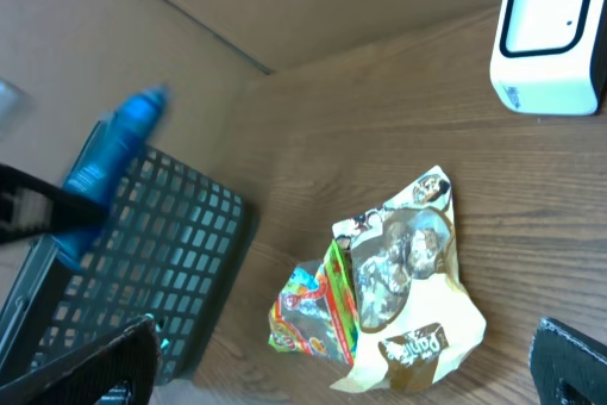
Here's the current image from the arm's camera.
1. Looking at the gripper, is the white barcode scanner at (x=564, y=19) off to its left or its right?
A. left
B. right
B. right
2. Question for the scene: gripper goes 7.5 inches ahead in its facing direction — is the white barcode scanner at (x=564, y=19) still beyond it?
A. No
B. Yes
B. Yes
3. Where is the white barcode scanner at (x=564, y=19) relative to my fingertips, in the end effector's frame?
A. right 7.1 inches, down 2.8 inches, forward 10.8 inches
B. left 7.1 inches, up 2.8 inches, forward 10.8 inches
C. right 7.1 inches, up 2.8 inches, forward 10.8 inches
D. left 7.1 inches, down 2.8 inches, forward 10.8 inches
C. right 7.1 inches, up 2.8 inches, forward 10.8 inches
